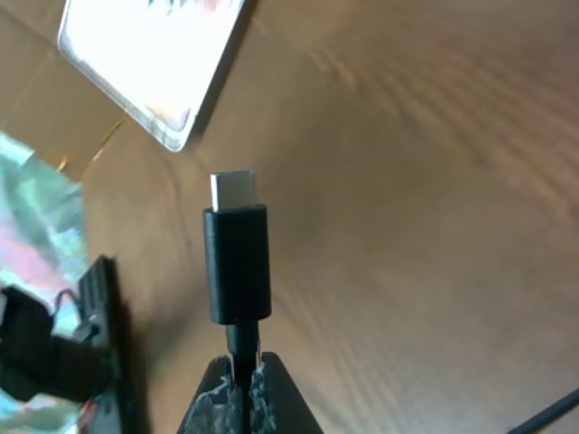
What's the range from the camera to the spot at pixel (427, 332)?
12.3 in

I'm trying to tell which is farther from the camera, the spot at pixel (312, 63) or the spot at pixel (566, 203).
The spot at pixel (312, 63)

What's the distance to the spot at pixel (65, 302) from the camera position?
23.3 in

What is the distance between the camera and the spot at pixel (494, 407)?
10.6 in

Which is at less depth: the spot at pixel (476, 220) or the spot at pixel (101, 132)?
The spot at pixel (476, 220)

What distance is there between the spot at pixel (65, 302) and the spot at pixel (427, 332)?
18.9 in

